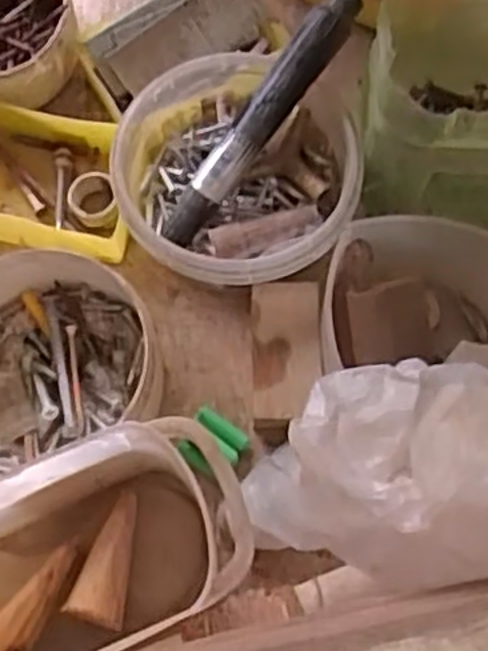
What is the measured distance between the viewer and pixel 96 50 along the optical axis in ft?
1.37

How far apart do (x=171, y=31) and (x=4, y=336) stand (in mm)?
173

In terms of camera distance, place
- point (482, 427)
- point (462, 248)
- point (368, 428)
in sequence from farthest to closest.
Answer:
1. point (462, 248)
2. point (368, 428)
3. point (482, 427)

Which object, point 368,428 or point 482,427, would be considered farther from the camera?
point 368,428

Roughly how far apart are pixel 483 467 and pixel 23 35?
331mm

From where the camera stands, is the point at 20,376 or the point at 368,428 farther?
the point at 20,376

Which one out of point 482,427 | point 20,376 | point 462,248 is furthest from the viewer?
point 20,376

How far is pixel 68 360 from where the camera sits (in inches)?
15.18

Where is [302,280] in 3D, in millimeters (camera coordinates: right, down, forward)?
(25, -20, 371)

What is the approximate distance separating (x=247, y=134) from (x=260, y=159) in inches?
0.81

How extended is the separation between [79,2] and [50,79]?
69mm

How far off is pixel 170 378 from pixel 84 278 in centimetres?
6.1

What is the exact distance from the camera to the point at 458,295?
0.40m

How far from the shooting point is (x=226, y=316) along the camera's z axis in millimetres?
398

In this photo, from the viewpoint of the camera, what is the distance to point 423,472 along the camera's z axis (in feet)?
0.77

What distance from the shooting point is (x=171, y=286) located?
404 millimetres

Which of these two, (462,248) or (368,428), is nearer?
(368,428)

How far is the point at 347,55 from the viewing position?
0.43 metres

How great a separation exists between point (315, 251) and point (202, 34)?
14.4 centimetres

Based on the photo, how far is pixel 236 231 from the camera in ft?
1.24

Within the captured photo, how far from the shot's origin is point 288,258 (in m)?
0.35

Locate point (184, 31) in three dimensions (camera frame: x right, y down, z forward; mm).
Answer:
(-31, -151, 415)

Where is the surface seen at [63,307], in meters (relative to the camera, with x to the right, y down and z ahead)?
(-0.086, -0.009, 0.398)
